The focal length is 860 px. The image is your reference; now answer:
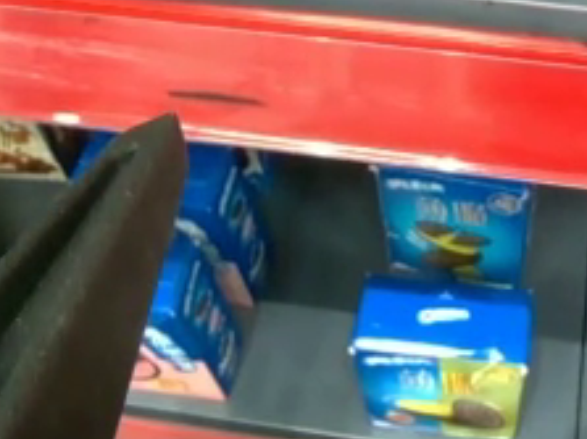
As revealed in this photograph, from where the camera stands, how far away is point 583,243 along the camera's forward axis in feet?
2.141

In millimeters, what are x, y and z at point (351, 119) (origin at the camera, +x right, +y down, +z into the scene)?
(17, -28, 244)

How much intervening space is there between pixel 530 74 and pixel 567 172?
3.3 centimetres

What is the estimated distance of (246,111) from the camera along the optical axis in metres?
0.252

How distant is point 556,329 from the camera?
24.57 inches

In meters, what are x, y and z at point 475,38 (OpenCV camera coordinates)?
(0.047, -0.047, 0.218)

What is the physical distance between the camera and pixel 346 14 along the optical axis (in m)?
0.233

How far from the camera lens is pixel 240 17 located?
234 millimetres

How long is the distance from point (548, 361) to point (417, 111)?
0.430m

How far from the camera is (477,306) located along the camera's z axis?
0.492 m

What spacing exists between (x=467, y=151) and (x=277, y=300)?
0.428 meters

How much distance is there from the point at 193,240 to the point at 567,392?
0.284 m

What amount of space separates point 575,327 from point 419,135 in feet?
1.421

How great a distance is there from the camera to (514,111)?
0.227 meters

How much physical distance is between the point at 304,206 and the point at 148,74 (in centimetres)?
44.4

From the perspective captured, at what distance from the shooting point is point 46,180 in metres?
0.733

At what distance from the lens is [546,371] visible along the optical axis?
61.0 cm

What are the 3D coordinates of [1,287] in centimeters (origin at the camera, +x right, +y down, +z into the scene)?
(-2.9, 0.7, 9.5)
